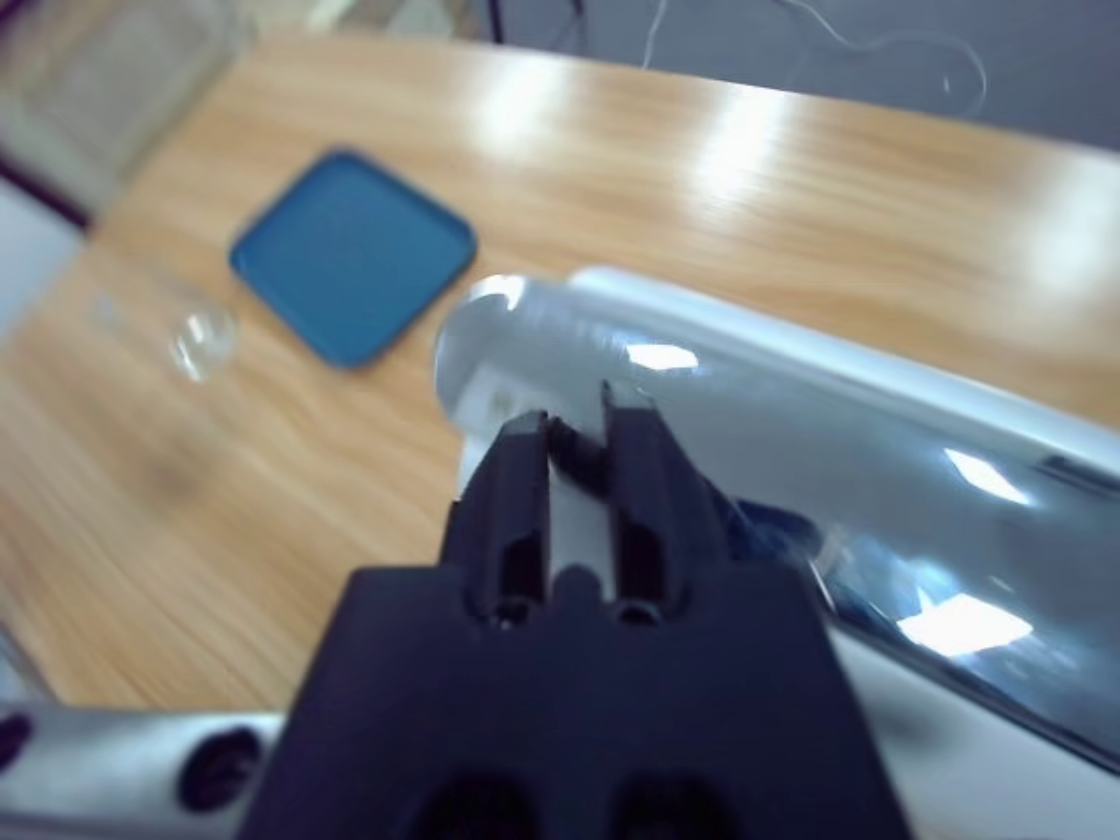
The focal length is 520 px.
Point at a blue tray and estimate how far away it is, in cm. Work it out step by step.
Location: (352, 252)
Edge pixels: (285, 319), (415, 189)
Span in the image = √((415 − 285)² + (319 − 189)²) = 184 px
Physical span ≈ 16.6 cm
Distance = focal length × physical span / span in the image = 520 × 16.6 / 184 = 46.9 cm
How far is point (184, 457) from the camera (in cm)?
43.4
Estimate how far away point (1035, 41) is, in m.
1.274
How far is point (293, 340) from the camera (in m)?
0.453
